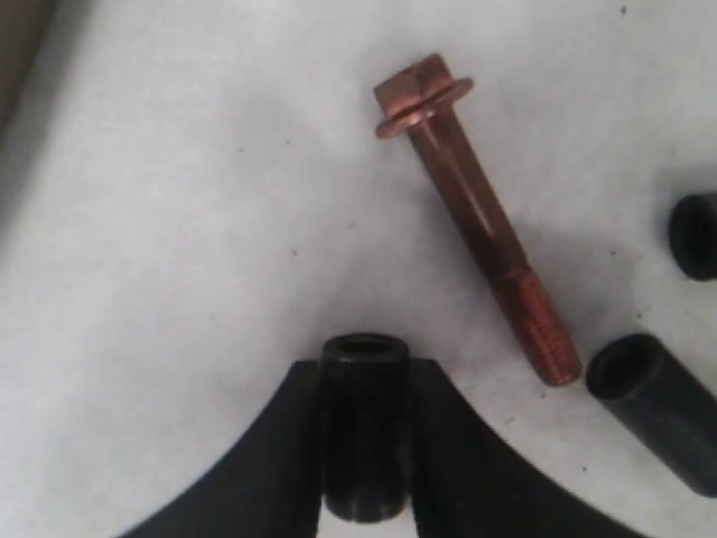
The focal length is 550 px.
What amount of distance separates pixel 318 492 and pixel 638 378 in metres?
0.069

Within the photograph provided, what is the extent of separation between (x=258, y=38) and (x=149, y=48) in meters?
0.022

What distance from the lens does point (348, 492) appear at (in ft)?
0.340

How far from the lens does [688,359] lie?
133 millimetres

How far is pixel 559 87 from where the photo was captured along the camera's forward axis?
4.70 inches

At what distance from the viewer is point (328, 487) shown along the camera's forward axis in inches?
4.17

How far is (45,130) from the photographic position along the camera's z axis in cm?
11.7

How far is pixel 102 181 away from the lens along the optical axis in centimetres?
11.9

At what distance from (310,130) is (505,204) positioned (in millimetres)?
46

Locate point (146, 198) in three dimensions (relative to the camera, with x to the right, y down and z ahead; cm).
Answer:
(-4.6, -1.0, 12.0)

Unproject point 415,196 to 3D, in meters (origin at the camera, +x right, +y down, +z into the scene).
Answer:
(0.012, -0.011, 0.123)

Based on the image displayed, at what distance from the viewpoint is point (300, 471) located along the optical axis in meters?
0.079

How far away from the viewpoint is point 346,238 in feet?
0.405

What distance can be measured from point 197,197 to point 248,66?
3.0cm

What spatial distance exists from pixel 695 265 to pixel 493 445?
6.9 cm

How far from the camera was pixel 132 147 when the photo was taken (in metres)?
0.118

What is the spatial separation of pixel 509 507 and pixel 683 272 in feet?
0.272

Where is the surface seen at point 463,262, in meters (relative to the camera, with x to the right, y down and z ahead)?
(0.024, 0.004, 0.126)
